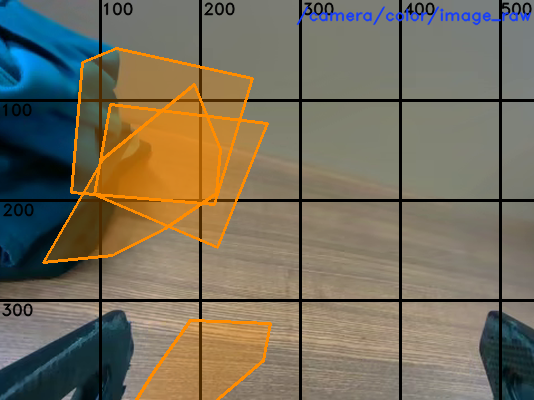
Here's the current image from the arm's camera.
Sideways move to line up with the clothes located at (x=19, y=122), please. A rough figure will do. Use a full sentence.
Lining my fingers up with the clothes located at (x=19, y=122) takes a sideways move of 8 inches to the left.

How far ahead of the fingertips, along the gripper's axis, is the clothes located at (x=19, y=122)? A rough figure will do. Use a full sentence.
Depth-wise, along the approach, the clothes located at (x=19, y=122) lie in front of the fingers by 7 inches.

